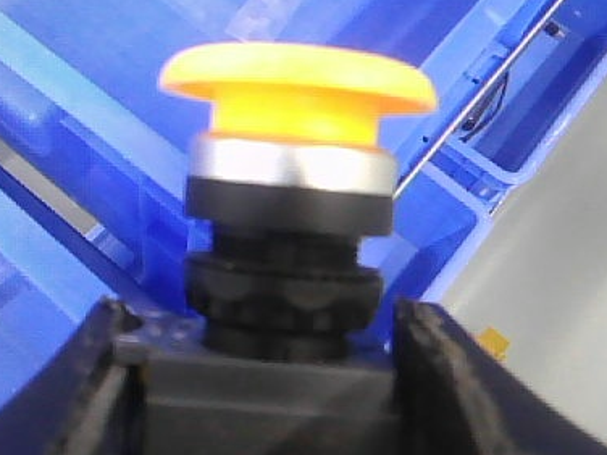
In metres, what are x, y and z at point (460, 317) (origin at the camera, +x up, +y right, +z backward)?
(-0.143, 0.253, -1.306)

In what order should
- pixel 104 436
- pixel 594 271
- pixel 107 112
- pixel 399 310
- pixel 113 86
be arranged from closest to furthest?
pixel 104 436 → pixel 399 310 → pixel 107 112 → pixel 113 86 → pixel 594 271

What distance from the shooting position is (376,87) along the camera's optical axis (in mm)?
92

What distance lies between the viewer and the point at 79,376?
0.276 ft

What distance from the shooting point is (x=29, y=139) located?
0.306m

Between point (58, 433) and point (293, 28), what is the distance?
46.5 cm

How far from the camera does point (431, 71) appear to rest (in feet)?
1.006

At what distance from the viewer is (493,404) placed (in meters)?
0.081

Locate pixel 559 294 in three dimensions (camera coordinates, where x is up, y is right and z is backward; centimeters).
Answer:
(-10.8, 41.6, -133.0)

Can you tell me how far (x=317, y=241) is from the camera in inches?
3.79

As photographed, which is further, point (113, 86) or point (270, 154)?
point (113, 86)

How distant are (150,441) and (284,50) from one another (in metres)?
0.047

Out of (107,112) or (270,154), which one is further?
(107,112)

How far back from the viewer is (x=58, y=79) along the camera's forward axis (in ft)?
0.908

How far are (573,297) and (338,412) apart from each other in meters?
1.312

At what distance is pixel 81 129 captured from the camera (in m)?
0.285

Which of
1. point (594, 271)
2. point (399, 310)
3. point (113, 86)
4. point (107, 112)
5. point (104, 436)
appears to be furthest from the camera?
point (594, 271)

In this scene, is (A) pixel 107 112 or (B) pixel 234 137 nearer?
(B) pixel 234 137

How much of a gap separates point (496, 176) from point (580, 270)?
489mm

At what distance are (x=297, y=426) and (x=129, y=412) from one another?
0.019 metres

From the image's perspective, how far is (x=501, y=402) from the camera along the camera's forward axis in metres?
0.082

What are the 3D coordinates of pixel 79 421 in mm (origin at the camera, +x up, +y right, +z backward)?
(-18, -21, -76)

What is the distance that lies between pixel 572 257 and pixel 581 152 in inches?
8.57
